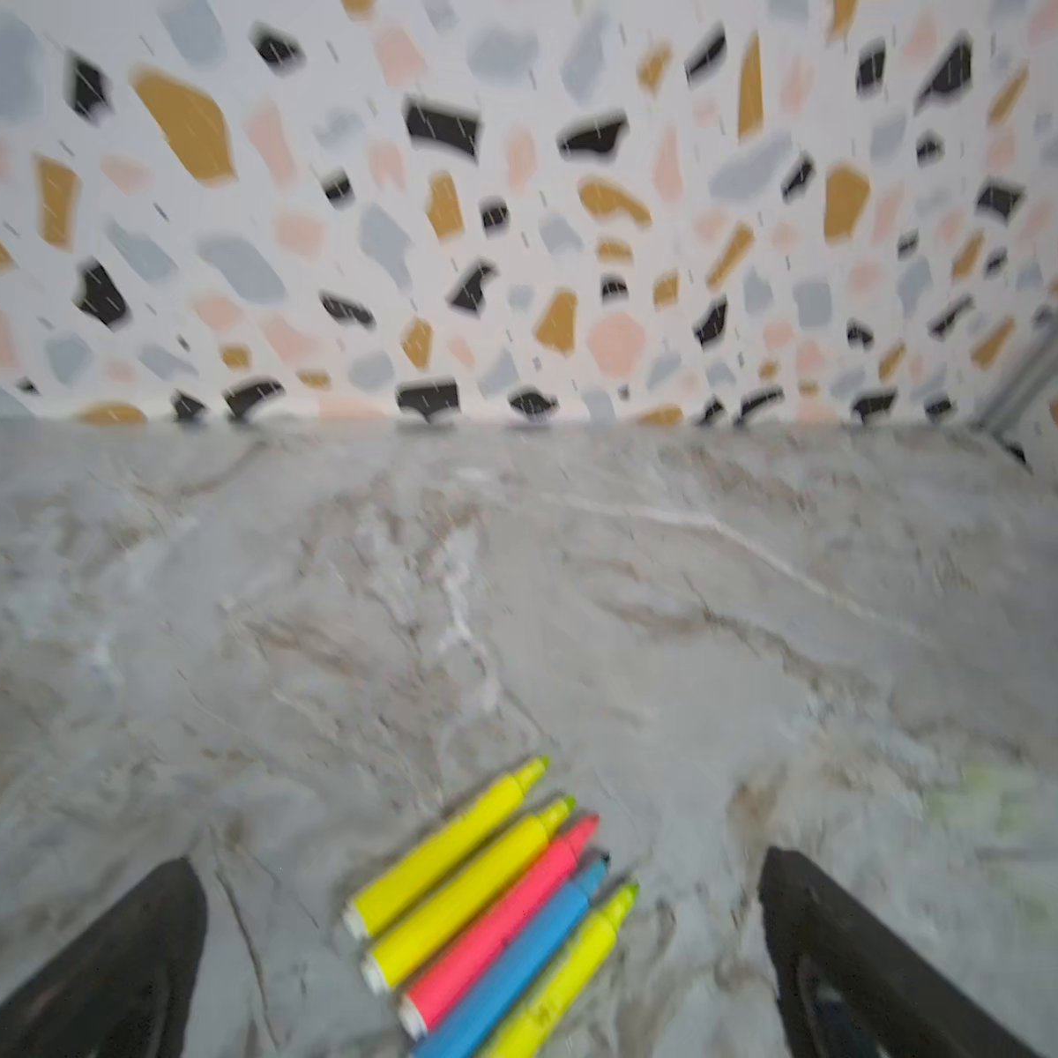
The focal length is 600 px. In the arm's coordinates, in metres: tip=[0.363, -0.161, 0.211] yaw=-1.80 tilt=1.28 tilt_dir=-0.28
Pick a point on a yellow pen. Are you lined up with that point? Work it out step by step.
Yellow pen: pixel (385, 897)
Where the gripper would land if it went straight down: below the picture
Error right in the picture ~ -0.012 m
Error up in the picture ~ 0.060 m
Picture right, in the arm's axes = (cos(yaw), sin(yaw)) = (cos(-1.80), sin(-1.80)) = (-0.227, -0.974)
Picture up, in the arm's axes = (-sin(yaw), cos(yaw)) = (0.974, -0.227)
Move = error right * picture right + error up * picture up = -0.012 * (-0.227, -0.974) + 0.060 * (0.974, -0.227) = (0.061, -0.002) m
Goal = tip + move = (0.363, -0.161) + (0.061, -0.002) = (0.424, -0.163) m
Distance to move = sqrt(0.061**2 + (-0.002)**2) = 0.061 m
Lined up (within 0.02 m)? 0.061 >= 0.02, so no
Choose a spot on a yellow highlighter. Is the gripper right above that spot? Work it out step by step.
Yellow highlighter: pixel (486, 875)
Where the gripper would land if it went straight down: below the picture
Error right in the picture ~ 0.033 m
Error up in the picture ~ 0.071 m
Picture right, in the arm's axes = (cos(yaw), sin(yaw)) = (cos(-1.80), sin(-1.80)) = (-0.227, -0.974)
Picture up, in the arm's axes = (-sin(yaw), cos(yaw)) = (0.974, -0.227)
Move = error right * picture right + error up * picture up = 0.033 * (-0.227, -0.974) + 0.071 * (0.974, -0.227) = (0.062, -0.048) m
Goal = tip + move = (0.363, -0.161) + (0.062, -0.048) = (0.425, -0.209) m
Distance to move = sqrt(0.062**2 + (-0.048)**2) = 0.078 m
Lined up (within 0.02 m)? 0.078 >= 0.02, so no
